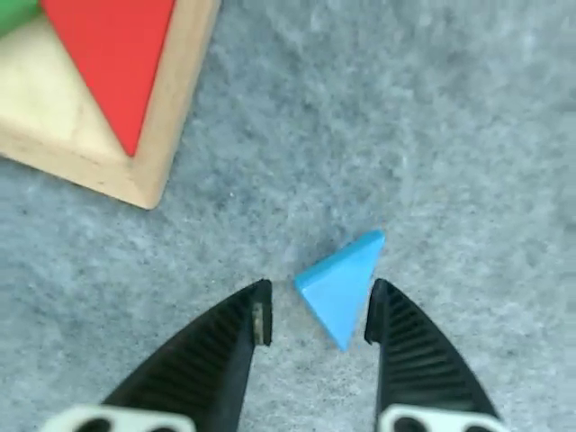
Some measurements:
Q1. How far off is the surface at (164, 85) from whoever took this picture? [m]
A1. 0.116 meters.

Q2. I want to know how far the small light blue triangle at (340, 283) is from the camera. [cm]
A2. 13.5 centimeters.

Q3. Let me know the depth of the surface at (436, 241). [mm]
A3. 141 millimeters.

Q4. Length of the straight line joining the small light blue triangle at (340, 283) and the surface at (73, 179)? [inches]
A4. 3.5 inches.

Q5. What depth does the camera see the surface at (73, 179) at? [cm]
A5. 12.5 centimeters.

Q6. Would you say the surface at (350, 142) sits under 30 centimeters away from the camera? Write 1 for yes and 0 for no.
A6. 1

